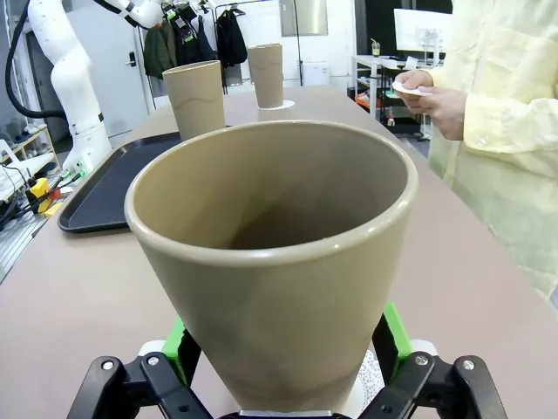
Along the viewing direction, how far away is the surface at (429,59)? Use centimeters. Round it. The camera is 267 centimeters from the surface at (429,59).
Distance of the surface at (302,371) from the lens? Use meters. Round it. 0.09 meters from the camera.
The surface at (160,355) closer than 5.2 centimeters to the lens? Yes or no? no
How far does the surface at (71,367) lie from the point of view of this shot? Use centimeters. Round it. About 20 centimeters from the camera.
